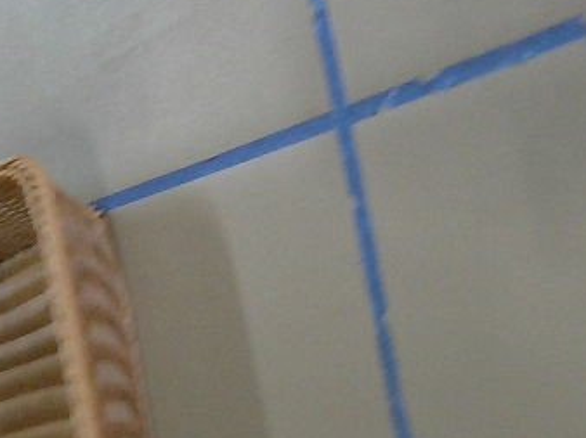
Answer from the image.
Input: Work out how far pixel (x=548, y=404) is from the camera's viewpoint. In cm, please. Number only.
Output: 35.8
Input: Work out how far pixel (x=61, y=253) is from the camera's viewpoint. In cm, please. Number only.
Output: 48.1
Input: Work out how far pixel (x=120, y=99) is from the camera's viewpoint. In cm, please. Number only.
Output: 54.0
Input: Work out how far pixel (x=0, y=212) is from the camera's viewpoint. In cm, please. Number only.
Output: 56.6
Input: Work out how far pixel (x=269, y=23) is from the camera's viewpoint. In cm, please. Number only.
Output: 45.1
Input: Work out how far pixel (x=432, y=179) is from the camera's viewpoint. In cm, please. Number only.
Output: 38.8
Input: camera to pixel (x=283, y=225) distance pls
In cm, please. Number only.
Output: 45.3
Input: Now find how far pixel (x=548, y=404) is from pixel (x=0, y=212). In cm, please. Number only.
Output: 39.2
